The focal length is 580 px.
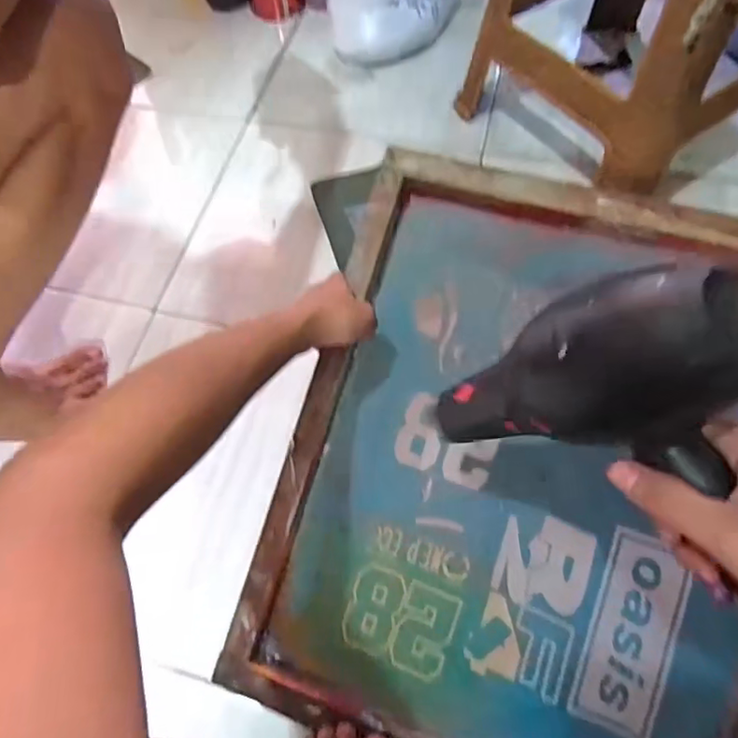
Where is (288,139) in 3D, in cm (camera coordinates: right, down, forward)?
(-13.6, -38.4, 94.8)

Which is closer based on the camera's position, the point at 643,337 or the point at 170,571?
the point at 643,337

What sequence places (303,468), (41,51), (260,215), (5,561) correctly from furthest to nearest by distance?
(260,215), (303,468), (41,51), (5,561)

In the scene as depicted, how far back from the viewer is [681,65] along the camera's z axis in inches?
25.64

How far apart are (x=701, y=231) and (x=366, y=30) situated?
72.5cm

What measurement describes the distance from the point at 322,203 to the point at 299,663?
0.607 meters

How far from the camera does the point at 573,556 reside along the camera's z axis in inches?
22.26

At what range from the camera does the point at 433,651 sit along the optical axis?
576 mm

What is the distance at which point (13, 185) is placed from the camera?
42.2cm

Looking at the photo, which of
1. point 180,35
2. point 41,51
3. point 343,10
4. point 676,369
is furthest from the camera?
point 180,35

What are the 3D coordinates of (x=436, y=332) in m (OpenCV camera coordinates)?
(0.068, -0.039, 0.604)

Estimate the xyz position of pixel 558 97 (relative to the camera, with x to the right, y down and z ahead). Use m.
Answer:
(0.251, -0.364, 0.782)

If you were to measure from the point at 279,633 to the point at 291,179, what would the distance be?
63.8cm

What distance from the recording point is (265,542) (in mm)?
573

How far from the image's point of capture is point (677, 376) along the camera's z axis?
10.66 inches

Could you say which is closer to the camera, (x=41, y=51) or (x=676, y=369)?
(x=676, y=369)

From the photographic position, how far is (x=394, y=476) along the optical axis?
0.597 meters

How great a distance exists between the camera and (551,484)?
565 millimetres

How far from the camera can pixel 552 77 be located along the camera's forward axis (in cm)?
77.3

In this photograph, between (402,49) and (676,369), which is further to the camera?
(402,49)

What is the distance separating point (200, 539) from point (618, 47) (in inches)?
40.85

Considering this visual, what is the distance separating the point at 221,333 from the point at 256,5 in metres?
1.031

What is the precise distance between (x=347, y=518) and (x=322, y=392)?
0.130 metres
